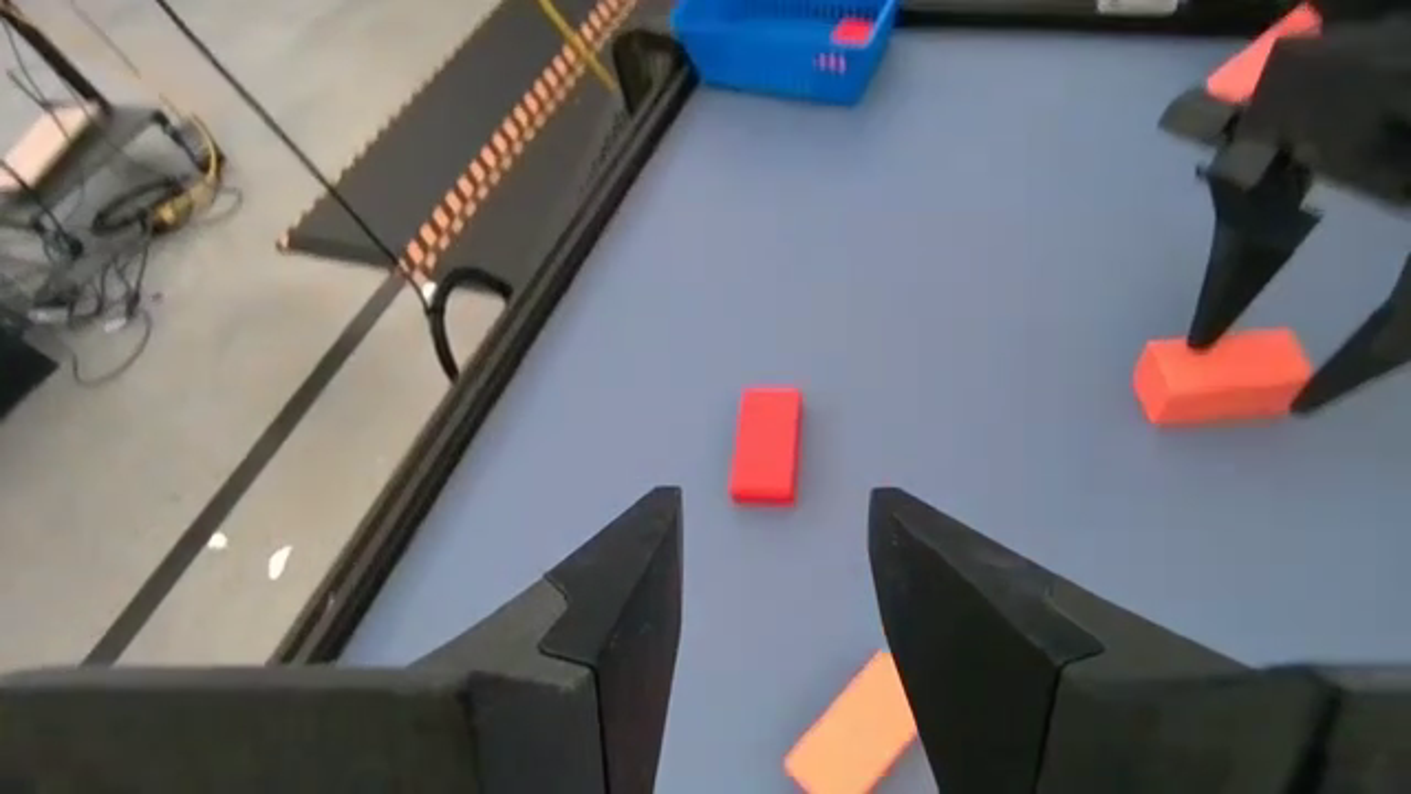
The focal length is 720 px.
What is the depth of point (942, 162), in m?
0.466
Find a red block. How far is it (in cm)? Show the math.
Location: (768, 444)
Opposite edges: (762, 506), (772, 387)
Size in the image = sqrt((772 - 762)^2 + (506 - 387)^2) = 119 px
Physical size ≈ 6.3 cm
Depth = focal length * physical size / size in the image = 720 * 6.3 / 119 = 38.1 cm
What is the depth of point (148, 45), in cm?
289.7
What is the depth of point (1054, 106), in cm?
47.5
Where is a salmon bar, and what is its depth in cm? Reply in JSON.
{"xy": [849, 728], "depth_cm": 27.5}
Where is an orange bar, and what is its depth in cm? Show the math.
Location: (1218, 378)
Opposite edges: (1219, 339), (1227, 420)
Size in the image = sqrt((1227 - 1219)^2 + (420 - 339)^2) = 81 px
Physical size ≈ 3.8 cm
Depth = focal length * physical size / size in the image = 720 * 3.8 / 81 = 33.8 cm
